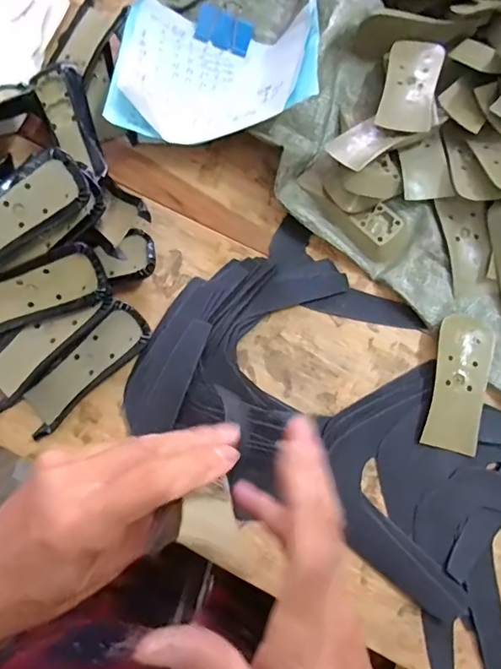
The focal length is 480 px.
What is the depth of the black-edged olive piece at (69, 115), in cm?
39.7
